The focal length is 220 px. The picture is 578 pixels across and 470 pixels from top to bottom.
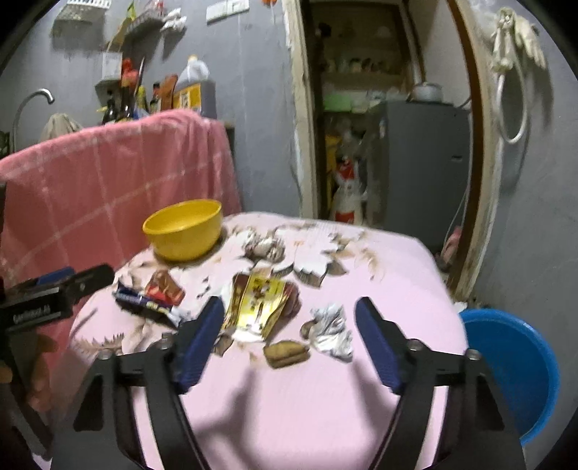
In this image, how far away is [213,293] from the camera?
25.4 centimetres

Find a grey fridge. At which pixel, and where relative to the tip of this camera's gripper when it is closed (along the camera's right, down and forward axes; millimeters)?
(423,159), offset (655, -427, 741)

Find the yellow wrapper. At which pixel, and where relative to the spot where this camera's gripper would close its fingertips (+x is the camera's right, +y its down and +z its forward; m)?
[257, 303], offset (-0.028, 0.022, 0.070)

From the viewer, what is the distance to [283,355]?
156 mm

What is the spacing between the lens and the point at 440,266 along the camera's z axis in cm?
100.0

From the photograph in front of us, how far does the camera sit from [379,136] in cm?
101.0

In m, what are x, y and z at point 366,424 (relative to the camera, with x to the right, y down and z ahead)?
(0.052, 0.119, 0.100)

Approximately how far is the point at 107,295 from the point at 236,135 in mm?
624

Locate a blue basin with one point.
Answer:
[513, 366]

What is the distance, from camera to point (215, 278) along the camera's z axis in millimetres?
280

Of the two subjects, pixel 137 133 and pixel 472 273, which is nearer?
pixel 137 133

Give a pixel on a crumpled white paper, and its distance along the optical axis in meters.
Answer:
(330, 331), 0.176 meters

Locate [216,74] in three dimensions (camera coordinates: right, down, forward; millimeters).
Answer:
(-243, -573, 580)

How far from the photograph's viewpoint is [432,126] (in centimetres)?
79.1

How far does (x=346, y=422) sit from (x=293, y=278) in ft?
0.569

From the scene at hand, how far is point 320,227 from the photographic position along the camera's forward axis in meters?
0.337

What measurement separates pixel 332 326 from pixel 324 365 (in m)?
0.036

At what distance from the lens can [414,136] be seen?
83.3 centimetres

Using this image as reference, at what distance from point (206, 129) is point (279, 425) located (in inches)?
22.86

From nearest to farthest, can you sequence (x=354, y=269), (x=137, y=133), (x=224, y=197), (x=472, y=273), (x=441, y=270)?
(x=354, y=269) → (x=137, y=133) → (x=224, y=197) → (x=472, y=273) → (x=441, y=270)

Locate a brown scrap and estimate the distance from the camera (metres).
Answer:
[285,354], 0.157 metres

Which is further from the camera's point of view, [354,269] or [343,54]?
[343,54]
